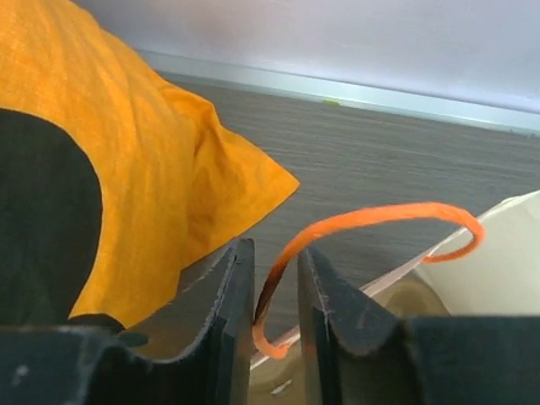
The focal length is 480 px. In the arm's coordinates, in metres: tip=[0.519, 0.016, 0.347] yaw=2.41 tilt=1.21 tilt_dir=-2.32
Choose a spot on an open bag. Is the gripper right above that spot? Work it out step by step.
Open bag: pixel (527, 252)
Where the gripper would land: (262, 324)
Error right in the picture ~ 0.129 m
Error up in the picture ~ 0.018 m
Picture right, in the arm's axes = (cos(yaw), sin(yaw)) = (cos(2.41), sin(2.41)) = (-0.744, 0.668)
Picture up, in the arm's axes = (-sin(yaw), cos(yaw)) = (-0.668, -0.744)
Move = error right * picture right + error up * picture up = 0.129 * (-0.744, 0.668) + 0.018 * (-0.668, -0.744) = (-0.108, 0.073) m
Goal = tip + move = (0.519, 0.016) + (-0.108, 0.073) = (0.411, 0.089) m
Distance to move = sqrt((-0.108)**2 + 0.073**2) = 0.130 m
Lined up (within 0.02 m)? 0.130 >= 0.02, so no
